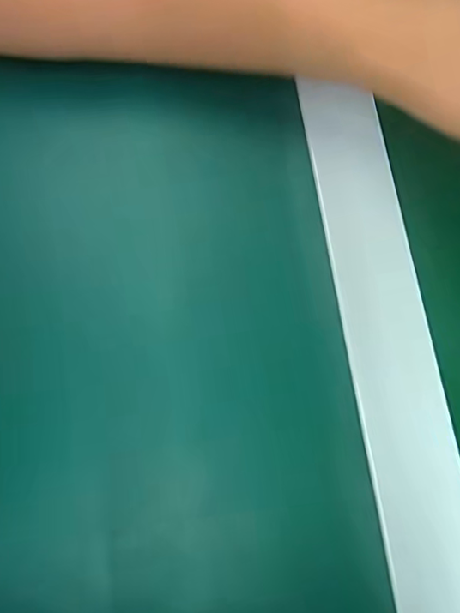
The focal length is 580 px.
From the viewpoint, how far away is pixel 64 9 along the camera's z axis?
0.798ft

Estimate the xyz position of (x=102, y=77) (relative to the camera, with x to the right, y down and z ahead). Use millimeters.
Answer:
(-69, -125, 294)

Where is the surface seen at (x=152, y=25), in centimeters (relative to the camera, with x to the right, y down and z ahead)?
(-3.7, -13.3, 25.3)

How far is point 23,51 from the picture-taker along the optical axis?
270 mm

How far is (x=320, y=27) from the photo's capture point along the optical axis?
22.9 centimetres

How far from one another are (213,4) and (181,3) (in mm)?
15

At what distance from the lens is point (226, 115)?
0.323 metres

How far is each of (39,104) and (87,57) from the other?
4.7 centimetres

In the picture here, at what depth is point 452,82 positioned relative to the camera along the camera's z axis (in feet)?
0.742

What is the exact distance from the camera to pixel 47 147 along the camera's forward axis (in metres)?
0.332

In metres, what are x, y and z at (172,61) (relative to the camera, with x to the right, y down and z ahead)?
(-0.029, -0.124, 0.274)

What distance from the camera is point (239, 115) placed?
32.3cm

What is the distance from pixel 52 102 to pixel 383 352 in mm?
232

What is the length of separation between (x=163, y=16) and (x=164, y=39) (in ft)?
0.048

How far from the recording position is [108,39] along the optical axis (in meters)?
0.261

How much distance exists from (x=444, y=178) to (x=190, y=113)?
0.146 m

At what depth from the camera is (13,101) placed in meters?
0.300
